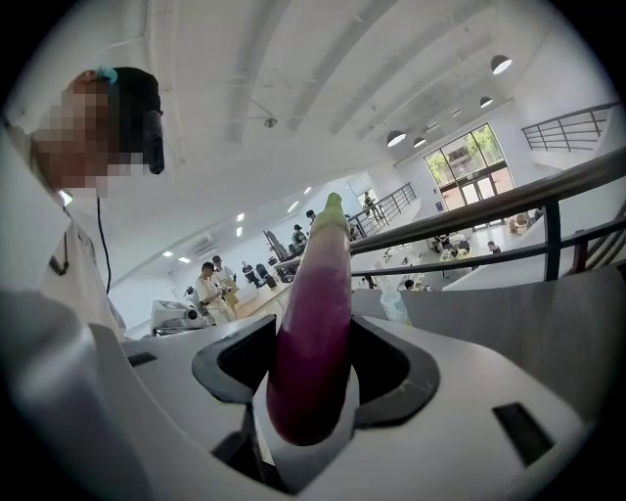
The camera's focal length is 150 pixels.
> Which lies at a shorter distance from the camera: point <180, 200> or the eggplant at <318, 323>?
the eggplant at <318, 323>
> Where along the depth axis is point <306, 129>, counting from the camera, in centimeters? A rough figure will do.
around 322 centimeters
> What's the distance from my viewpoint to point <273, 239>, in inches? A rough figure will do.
around 118 inches
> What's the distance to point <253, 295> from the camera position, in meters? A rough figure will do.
around 2.34 meters
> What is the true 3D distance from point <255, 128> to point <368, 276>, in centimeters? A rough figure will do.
around 331 centimeters
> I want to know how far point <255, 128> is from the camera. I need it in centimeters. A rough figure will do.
around 240 centimeters
